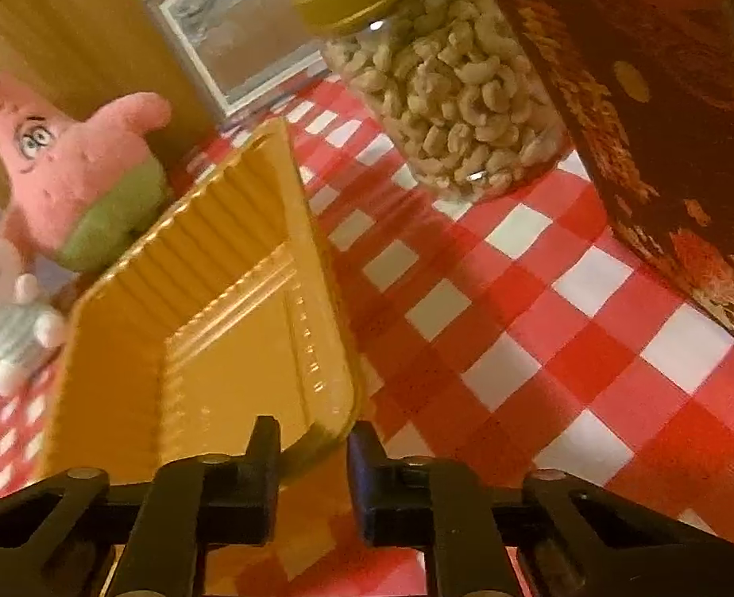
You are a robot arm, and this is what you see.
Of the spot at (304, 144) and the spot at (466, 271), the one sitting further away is the spot at (304, 144).
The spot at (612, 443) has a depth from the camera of 187 millimeters.
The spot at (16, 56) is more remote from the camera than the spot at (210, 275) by 208 millimeters.
